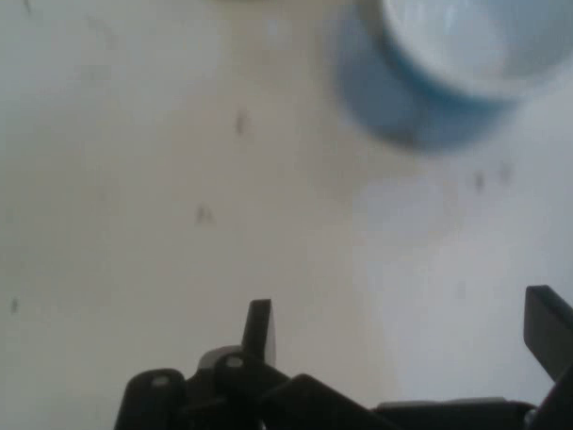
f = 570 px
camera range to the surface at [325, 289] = 38 cm
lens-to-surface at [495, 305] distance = 38 cm
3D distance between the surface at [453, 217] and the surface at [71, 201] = 26 cm
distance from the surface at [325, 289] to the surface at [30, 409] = 20 cm
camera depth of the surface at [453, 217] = 40 cm
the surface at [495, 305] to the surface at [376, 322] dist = 8 cm
